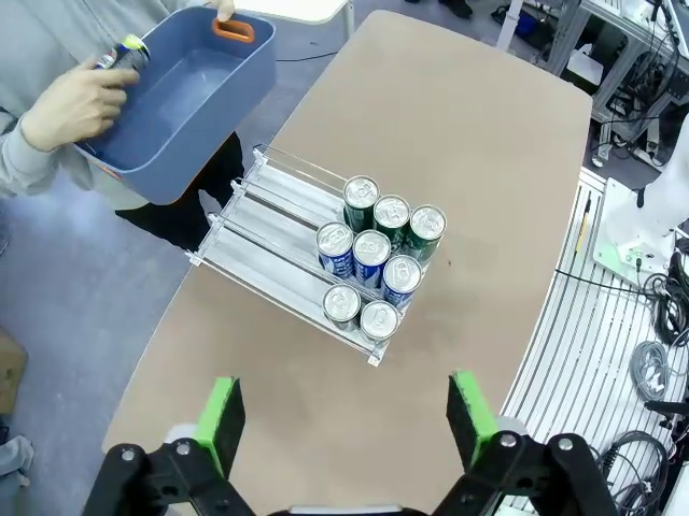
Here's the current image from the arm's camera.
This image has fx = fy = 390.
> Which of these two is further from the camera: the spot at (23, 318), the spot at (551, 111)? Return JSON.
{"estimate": "spot at (23, 318)"}
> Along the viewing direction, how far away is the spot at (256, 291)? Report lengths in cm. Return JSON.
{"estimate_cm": 65.3}
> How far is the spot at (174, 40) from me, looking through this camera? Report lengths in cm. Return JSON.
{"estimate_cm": 48.2}
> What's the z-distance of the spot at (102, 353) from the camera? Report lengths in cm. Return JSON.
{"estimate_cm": 149.6}
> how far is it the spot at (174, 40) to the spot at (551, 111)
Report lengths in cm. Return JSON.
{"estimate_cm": 77.2}
